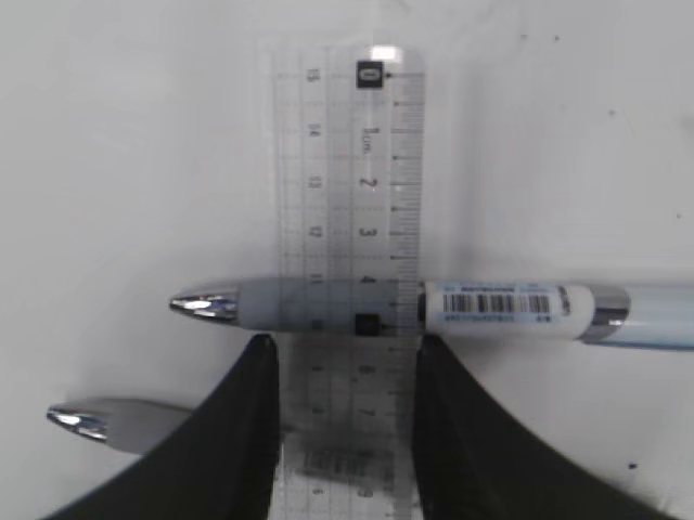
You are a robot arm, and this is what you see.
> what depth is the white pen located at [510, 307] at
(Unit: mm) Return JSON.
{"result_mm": 110}
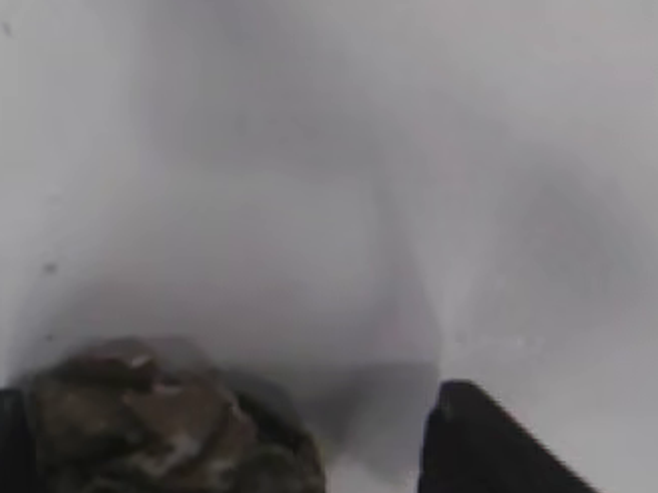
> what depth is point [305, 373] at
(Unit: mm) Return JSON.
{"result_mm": 124}
